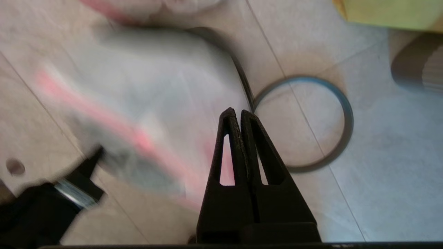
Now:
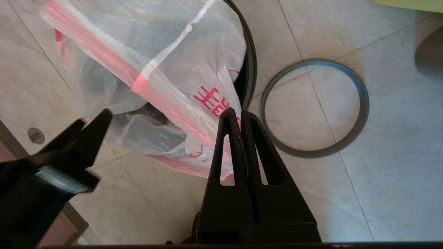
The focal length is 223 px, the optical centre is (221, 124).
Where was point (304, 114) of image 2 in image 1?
[290, 129]
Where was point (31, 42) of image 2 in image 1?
[9, 71]
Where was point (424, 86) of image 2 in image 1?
[403, 96]
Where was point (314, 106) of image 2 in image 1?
[300, 121]
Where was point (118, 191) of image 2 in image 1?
[105, 219]
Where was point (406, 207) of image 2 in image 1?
[399, 216]
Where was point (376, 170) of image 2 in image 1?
[366, 181]
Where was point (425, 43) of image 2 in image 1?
[399, 56]
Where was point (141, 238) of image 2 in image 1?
out of view
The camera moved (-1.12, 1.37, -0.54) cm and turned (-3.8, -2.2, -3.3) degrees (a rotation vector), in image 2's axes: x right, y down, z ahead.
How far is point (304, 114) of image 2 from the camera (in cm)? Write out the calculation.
Match in image 1: (290, 129)
Lens distortion: small
Without the rotation = (290, 129) rotated by (3.8, 2.2, 3.3) degrees = (300, 118)
Parallax in x = 300 - 304 = -4 px, too small to triangulate
Depth ≈ 56.2 cm
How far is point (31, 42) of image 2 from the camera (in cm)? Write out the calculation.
Match in image 1: (9, 71)
Lens distortion: small
Without the rotation = (9, 71) rotated by (3.8, 2.2, 3.3) degrees = (25, 45)
Parallax in x = 25 - 31 = -6 px, too small to triangulate
Depth ≈ 60.7 cm
